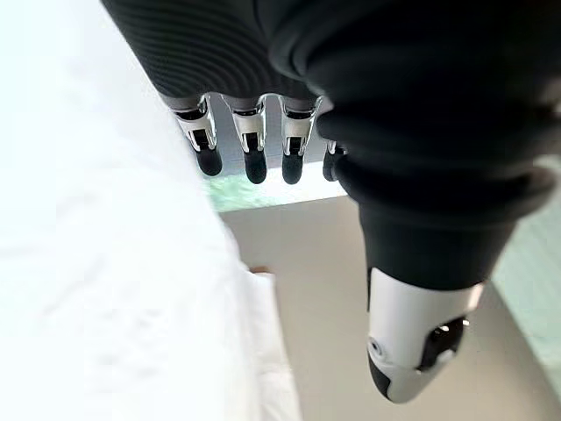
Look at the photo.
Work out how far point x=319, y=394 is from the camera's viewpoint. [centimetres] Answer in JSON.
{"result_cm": 94.5}

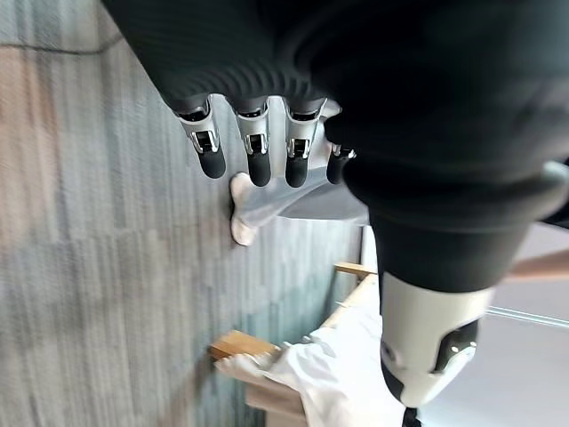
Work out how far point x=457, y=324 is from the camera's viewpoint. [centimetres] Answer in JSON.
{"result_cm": 7.9}

